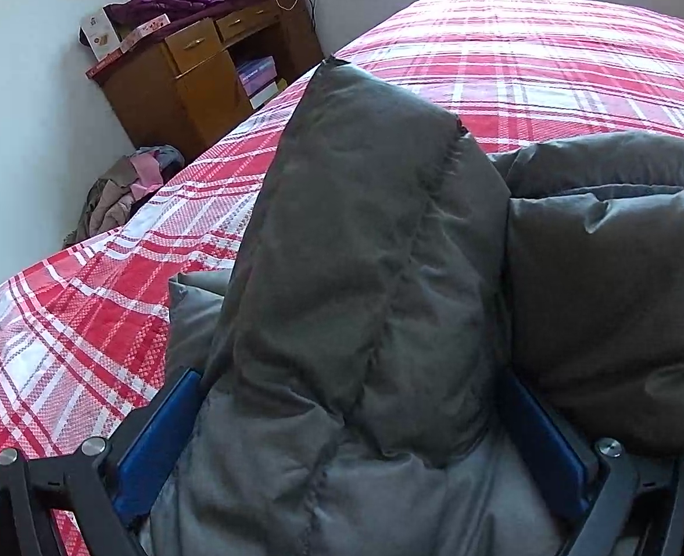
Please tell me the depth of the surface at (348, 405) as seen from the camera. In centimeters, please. Approximately 7.7 centimeters.
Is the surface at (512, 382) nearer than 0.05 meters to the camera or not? No.
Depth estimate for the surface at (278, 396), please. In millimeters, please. Approximately 76 millimeters.
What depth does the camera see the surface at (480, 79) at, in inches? Approximately 9.4 inches.
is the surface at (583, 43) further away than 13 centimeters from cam Yes.
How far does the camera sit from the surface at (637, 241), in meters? Approximately 0.059 meters.
